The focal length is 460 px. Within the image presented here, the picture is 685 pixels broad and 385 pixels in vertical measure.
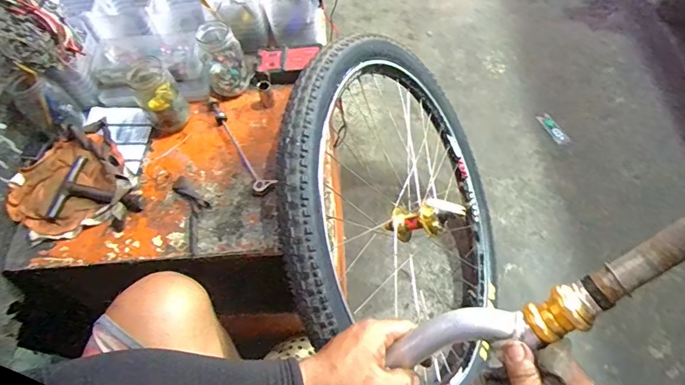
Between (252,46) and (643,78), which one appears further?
(643,78)

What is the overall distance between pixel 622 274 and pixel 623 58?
1215 mm

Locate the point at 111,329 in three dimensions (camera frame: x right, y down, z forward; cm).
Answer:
(-24.8, 14.6, 49.5)

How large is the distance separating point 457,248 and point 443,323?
64.2cm

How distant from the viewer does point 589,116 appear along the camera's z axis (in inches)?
49.37

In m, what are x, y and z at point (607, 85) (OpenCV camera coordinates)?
(0.747, -0.303, 1.304)

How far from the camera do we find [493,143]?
1.21 meters

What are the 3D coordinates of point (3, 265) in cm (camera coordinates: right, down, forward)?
(-44.5, 9.6, 60.9)

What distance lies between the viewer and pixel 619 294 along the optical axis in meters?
0.39

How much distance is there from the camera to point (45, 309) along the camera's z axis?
654 millimetres

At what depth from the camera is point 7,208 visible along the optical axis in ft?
2.07

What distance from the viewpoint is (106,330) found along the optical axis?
498mm

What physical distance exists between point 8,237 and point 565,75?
1373 mm

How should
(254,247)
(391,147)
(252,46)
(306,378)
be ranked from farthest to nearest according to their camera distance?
(391,147) > (252,46) > (254,247) > (306,378)

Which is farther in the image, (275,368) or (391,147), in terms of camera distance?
(391,147)

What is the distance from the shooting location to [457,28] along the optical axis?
1466 mm

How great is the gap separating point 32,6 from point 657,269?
826 millimetres

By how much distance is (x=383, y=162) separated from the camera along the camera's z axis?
1260mm

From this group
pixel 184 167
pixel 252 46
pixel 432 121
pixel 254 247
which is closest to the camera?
pixel 254 247

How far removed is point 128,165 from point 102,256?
139 mm

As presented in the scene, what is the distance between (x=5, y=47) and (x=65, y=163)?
0.18m

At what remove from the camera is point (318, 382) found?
445 millimetres

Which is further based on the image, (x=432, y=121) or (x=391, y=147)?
(x=391, y=147)
